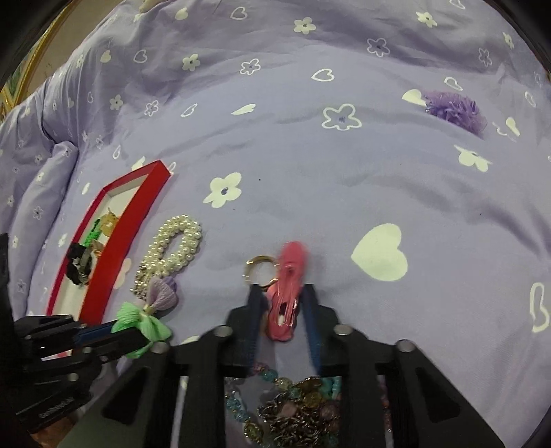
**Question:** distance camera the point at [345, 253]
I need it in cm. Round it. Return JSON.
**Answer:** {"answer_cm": 13}

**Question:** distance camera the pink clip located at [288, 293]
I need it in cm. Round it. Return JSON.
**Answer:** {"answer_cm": 12}

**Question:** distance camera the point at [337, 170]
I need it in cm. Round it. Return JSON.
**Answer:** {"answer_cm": 16}

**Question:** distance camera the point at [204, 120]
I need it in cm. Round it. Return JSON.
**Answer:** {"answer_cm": 28}

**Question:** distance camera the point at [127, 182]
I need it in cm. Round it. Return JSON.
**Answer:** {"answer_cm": 28}

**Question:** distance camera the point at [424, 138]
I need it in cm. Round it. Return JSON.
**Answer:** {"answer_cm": 15}

